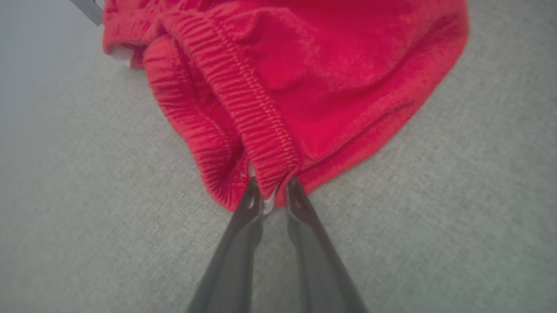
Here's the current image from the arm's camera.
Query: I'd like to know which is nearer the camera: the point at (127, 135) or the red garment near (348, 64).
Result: The red garment near (348, 64).
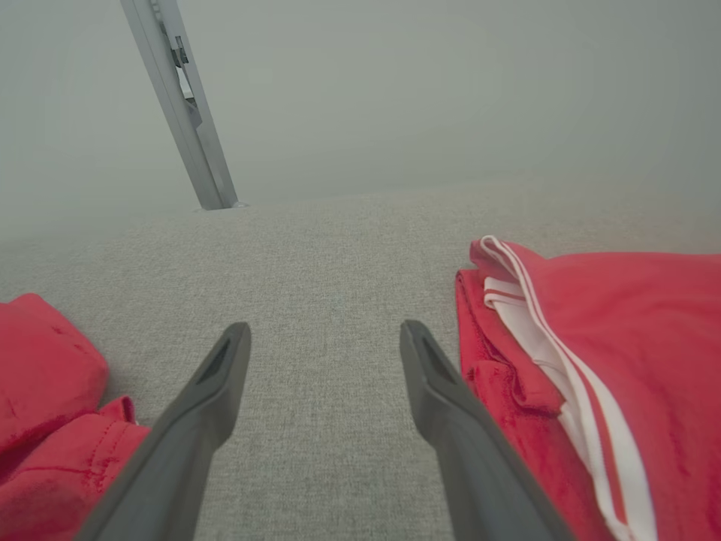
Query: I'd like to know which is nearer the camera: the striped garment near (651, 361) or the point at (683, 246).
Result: The striped garment near (651, 361).
